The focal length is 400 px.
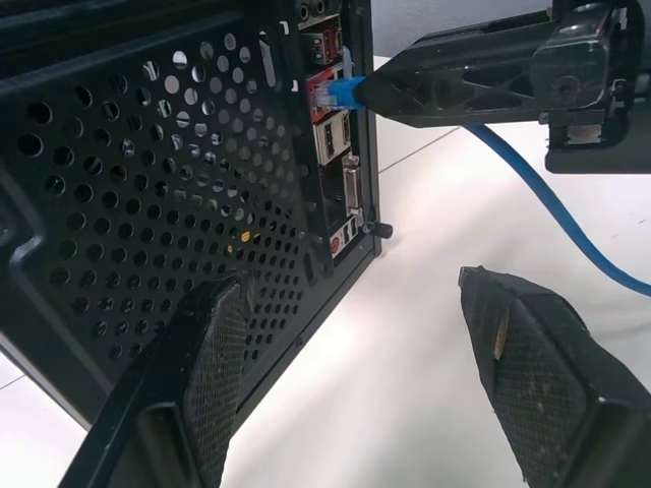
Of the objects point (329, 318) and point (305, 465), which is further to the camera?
point (329, 318)

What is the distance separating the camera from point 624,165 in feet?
0.38

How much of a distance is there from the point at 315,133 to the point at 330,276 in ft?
0.27

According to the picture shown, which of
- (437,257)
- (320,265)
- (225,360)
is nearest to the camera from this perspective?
(225,360)

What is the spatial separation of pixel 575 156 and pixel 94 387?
162mm

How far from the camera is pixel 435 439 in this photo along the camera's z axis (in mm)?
179

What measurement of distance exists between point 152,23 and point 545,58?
0.10m

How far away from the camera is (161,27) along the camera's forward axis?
113mm

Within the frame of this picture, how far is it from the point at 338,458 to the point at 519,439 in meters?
0.13

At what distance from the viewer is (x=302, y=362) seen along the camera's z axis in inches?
8.86

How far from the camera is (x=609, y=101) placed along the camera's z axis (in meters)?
0.11

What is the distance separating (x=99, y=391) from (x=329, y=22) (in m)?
0.17

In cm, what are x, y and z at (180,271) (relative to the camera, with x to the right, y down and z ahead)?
(-5.1, 0.9, 14.2)

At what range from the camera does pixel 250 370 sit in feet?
0.63

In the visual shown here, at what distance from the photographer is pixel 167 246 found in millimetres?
134

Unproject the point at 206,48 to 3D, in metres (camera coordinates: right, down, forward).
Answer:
(-0.038, -0.064, 0.128)

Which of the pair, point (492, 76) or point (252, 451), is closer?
point (492, 76)

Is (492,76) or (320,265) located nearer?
(492,76)

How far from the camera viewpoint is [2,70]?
8.6cm

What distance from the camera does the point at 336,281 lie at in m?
0.25

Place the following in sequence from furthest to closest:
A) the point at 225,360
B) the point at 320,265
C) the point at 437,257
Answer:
the point at 437,257 → the point at 320,265 → the point at 225,360

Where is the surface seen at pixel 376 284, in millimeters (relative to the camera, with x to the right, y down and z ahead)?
(34, 26, 267)

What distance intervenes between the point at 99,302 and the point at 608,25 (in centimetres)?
15.2
